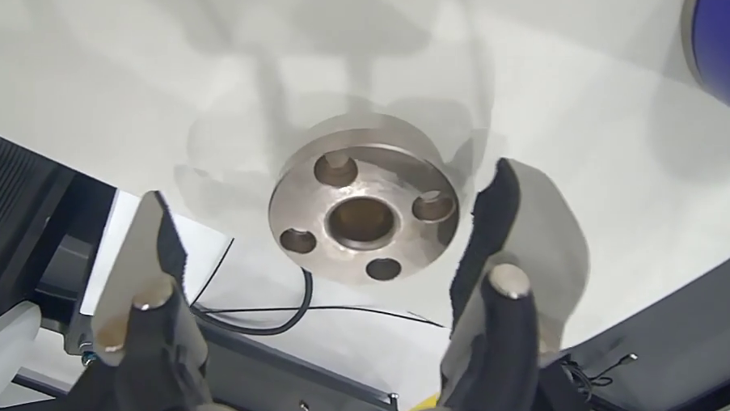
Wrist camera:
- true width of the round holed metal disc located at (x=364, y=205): 5.6 cm.
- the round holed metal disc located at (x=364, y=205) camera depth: 11.5 cm.
